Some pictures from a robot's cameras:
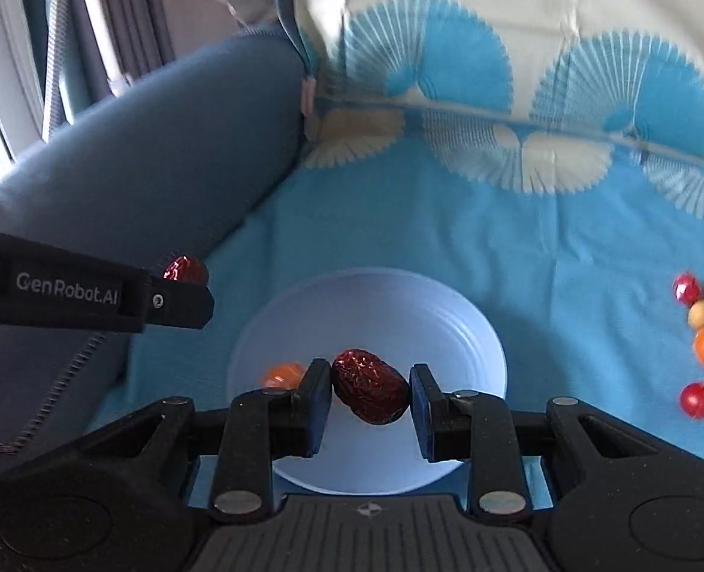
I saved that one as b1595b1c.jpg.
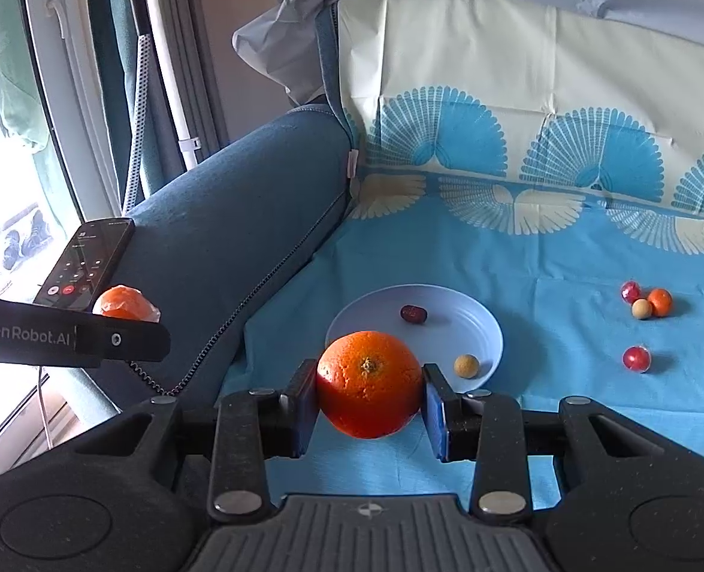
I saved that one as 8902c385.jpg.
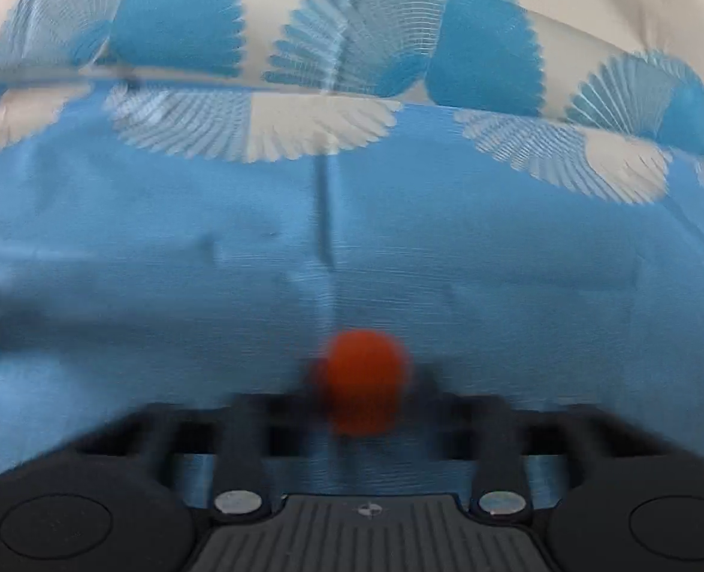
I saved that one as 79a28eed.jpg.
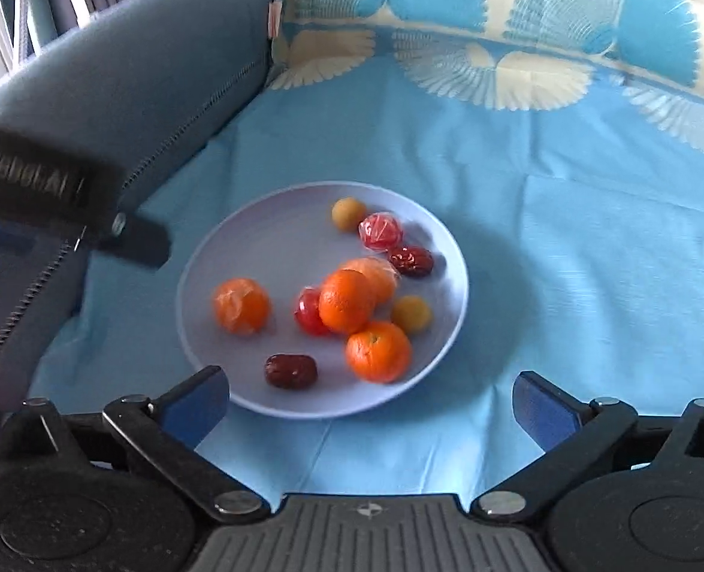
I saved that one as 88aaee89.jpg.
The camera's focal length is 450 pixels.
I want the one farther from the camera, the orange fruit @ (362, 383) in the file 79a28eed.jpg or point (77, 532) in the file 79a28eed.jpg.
orange fruit @ (362, 383) in the file 79a28eed.jpg
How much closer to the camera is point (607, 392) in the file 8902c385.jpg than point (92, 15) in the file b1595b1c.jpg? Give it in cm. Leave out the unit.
17.6
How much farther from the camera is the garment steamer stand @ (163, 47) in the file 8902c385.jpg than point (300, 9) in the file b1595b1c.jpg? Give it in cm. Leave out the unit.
21.9
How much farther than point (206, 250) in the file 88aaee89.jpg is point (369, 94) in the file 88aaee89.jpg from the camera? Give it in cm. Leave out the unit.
17.4
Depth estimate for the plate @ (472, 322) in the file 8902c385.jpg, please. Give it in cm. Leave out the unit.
53.1
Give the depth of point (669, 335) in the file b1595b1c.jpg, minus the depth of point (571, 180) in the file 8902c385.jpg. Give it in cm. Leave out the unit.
-40.4
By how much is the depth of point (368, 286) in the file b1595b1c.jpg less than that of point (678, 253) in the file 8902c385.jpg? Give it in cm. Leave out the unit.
20.4
